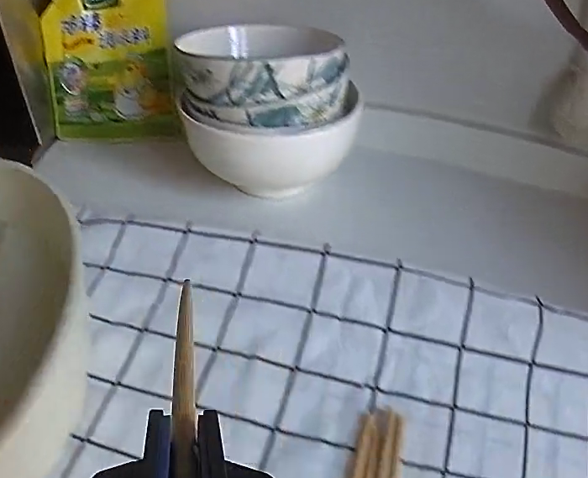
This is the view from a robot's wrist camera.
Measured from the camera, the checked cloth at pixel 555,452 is 25 cm away.
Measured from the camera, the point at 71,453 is 23 cm away.
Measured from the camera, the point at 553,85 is 39 cm away.
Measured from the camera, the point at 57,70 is 44 cm away.
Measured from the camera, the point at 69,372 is 21 cm away.
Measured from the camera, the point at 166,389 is 27 cm away.
